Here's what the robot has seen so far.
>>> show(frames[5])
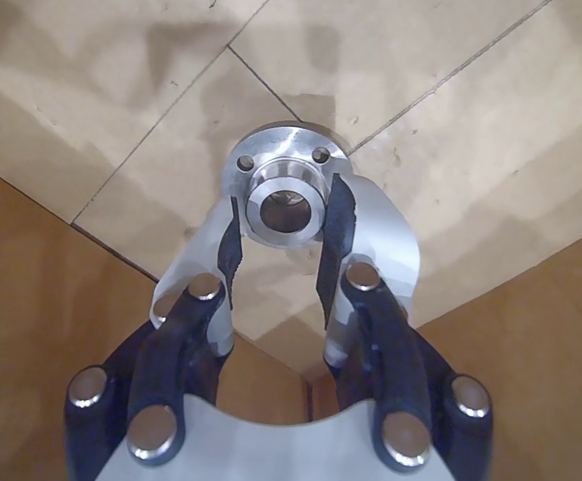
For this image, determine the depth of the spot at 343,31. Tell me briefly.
Approximately 106 millimeters.
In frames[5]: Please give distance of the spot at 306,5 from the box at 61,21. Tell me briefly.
Around 83 millimeters.
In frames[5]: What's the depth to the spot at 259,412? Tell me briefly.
189 millimeters.
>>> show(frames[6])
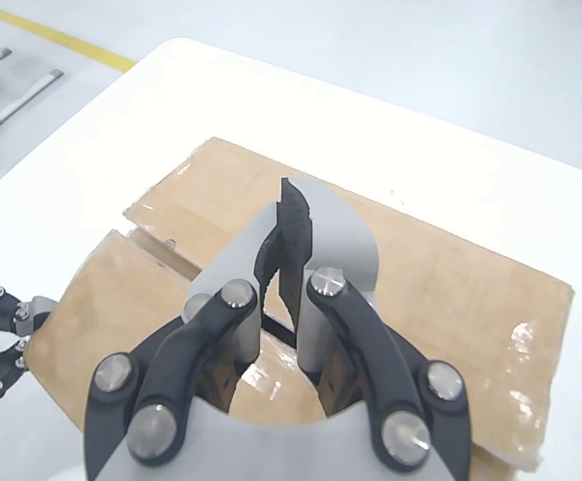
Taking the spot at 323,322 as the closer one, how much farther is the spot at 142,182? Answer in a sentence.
The spot at 142,182 sits 447 millimeters further back.
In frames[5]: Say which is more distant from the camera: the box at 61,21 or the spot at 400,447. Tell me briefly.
Farther: the box at 61,21
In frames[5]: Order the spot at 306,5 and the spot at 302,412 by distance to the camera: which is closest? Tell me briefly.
the spot at 306,5
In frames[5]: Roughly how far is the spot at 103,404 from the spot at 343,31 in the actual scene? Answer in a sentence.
They're about 122 millimeters apart.
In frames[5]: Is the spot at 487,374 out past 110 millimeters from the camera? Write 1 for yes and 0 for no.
1
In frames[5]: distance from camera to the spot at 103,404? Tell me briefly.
Looks like 68 millimeters.
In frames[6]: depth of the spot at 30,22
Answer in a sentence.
It's 2126 millimeters away.
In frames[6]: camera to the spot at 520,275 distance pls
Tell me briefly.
Roughly 223 millimeters from the viewpoint.
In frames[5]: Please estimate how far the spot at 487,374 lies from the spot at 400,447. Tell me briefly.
Close to 129 millimeters.
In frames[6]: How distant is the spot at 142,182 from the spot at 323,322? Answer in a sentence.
The distance is about 526 millimeters.
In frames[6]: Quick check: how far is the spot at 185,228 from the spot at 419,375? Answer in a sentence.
I'd say 229 millimeters.
